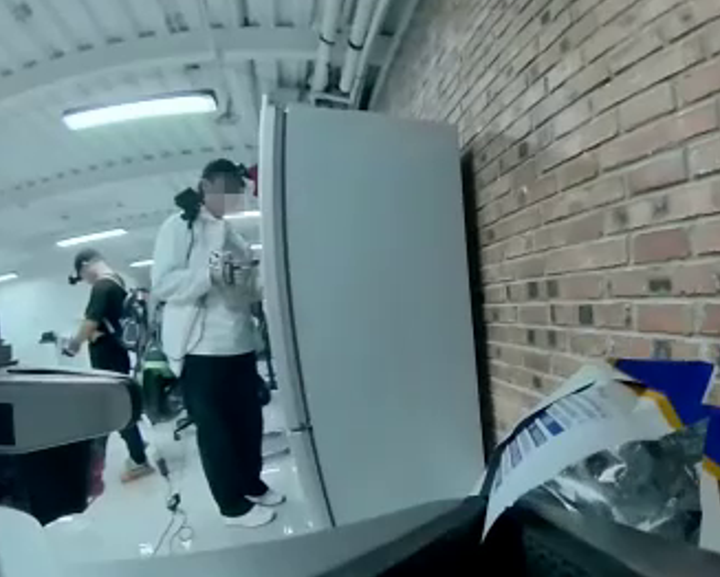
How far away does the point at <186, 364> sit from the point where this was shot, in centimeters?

That's 148.9 centimeters.

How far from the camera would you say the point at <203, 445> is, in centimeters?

I'd estimate 147.3 centimeters.

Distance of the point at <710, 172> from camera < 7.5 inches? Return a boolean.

false

